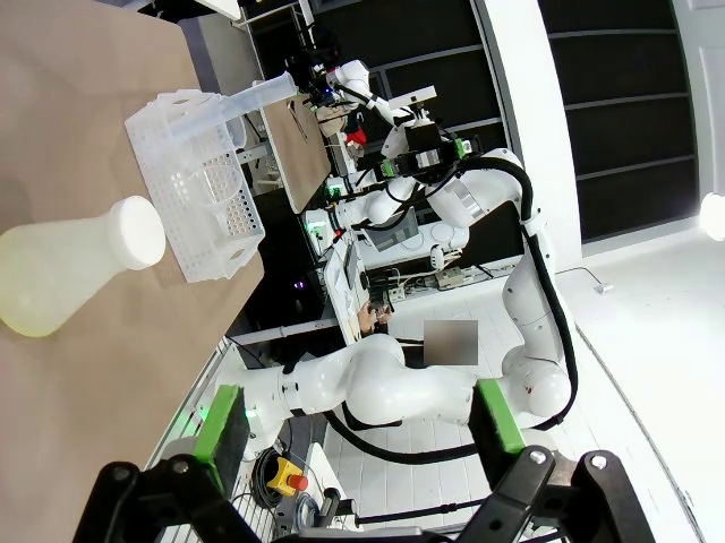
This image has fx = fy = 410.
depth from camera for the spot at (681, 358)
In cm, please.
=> About 276.5 cm from the camera.
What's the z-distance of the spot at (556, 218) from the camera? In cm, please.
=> Roughly 439.2 cm from the viewpoint.
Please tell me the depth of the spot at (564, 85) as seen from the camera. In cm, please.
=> It's roughly 375.4 cm from the lens.
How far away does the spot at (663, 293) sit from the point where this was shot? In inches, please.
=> Maybe 139.6 in.
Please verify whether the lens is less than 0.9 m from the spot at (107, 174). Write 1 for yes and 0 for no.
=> 1
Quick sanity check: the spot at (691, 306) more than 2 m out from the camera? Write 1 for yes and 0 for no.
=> 1
